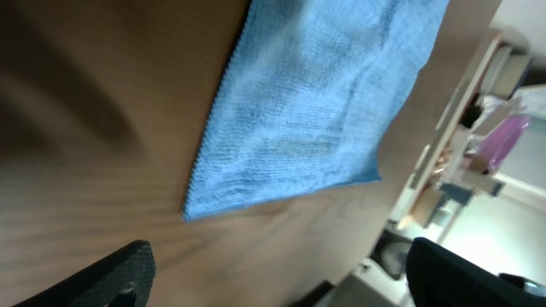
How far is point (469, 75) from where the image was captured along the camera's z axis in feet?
2.980

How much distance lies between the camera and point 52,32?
0.084m

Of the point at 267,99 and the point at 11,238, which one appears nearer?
the point at 11,238

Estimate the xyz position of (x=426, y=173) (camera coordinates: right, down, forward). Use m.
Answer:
(0.558, 0.072, 1.020)

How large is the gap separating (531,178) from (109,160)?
312.4 cm

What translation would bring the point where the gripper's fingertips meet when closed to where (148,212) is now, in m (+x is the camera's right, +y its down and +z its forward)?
(-0.064, -0.003, 0.048)

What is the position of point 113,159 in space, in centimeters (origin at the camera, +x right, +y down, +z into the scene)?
(-6.8, 0.2, 11.6)

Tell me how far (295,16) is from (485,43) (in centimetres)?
105.1

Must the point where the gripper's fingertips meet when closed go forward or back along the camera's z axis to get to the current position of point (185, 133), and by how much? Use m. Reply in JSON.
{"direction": "forward", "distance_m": 0.044}

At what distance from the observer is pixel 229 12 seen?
0.127 meters

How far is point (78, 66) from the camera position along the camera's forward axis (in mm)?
93

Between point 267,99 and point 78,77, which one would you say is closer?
point 78,77

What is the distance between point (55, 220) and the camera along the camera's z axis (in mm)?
109

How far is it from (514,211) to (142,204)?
341.2cm

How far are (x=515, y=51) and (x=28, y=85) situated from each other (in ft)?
4.550

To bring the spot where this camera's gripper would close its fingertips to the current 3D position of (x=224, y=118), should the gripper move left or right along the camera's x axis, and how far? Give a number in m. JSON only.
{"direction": "left", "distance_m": 0.026}

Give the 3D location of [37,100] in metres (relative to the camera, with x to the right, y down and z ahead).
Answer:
(-0.077, -0.017, 0.088)

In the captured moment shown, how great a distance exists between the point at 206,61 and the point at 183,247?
0.382 ft

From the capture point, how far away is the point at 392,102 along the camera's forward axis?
0.344 m

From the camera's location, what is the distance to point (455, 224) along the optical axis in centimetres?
297.3

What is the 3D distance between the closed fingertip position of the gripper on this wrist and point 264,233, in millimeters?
162

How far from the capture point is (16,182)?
9.4cm

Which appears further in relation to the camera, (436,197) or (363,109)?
(436,197)

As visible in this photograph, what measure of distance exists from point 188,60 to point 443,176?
132.4 cm

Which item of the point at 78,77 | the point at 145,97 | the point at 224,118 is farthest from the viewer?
the point at 224,118

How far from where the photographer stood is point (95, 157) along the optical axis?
0.110 metres

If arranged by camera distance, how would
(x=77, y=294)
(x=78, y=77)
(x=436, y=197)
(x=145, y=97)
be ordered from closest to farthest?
(x=77, y=294)
(x=78, y=77)
(x=145, y=97)
(x=436, y=197)
